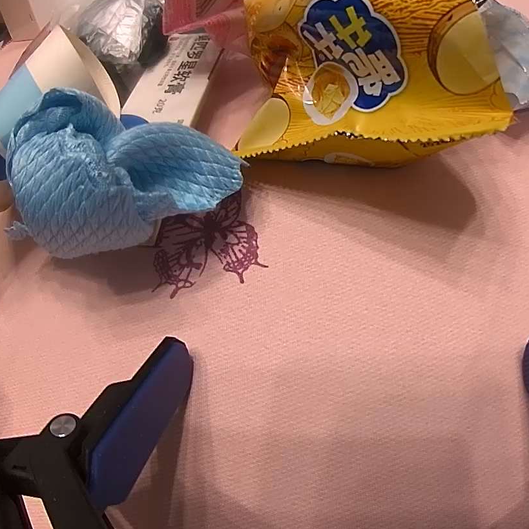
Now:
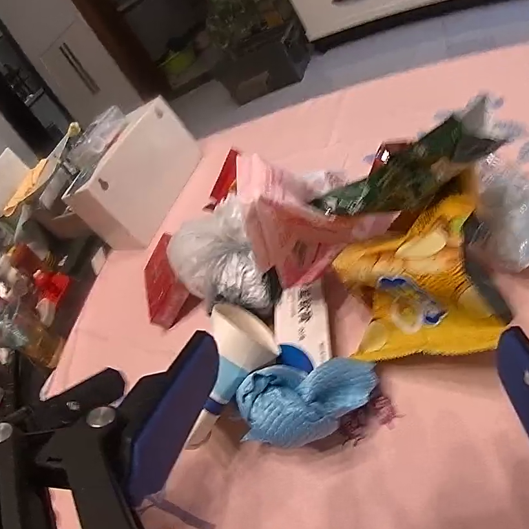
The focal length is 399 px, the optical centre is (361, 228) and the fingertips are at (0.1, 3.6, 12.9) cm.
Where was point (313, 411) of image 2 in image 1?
[109, 174]
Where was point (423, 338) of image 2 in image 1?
[347, 126]
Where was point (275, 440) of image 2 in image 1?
[34, 218]
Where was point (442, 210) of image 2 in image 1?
out of view
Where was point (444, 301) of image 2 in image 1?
[411, 43]
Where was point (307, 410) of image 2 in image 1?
[99, 167]
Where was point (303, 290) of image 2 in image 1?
[188, 61]
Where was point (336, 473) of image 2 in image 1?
[127, 337]
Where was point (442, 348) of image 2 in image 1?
[377, 135]
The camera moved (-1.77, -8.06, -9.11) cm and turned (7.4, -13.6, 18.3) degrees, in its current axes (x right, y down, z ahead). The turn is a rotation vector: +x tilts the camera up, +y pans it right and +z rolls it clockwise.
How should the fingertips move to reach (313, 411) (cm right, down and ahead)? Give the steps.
Same point in image 1: (109, 174)
Lens distortion: too large to triangulate
Depth by eye ≈ 19.4 cm
Right of the camera ≈ -2.5 cm
Down from the camera ≈ 9.7 cm
Offset = (right, down, depth) − fingertips = (-2.5, 9.7, 19.4) − (0.1, 3.6, 12.9) = (-2.6, 6.1, 6.5) cm
Is that point where the fingertips would close? no
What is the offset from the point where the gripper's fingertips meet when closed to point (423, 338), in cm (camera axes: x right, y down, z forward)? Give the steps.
Same point in image 1: (347, 126)
Lens distortion: small
Without the rotation = (347, 126) rotated by (-7.4, 13.6, -18.3) degrees = (417, 172)
Parallax in y = 172 − 338 = -166 px
Pixels from centre = 172 − 228 = -56 px
Depth = (focal length × move down − pixels from centre × move ahead) ÷ parallax = (399 × (-8.06) − (-56) × (-9.11)) ÷ (-166) = (-3215.94 − 510.16) ÷ (-166) = -3726.1 ÷ (-166) = 22.4 cm
Right of the camera ≈ 3.6 cm
Down from the camera ≈ 6.4 cm
Offset = (right, down, depth) − fingertips = (3.6, 6.4, 22.4) − (0.1, 3.6, 12.9) = (3.5, 2.8, 9.5) cm
Is that point where the fingertips would close? no
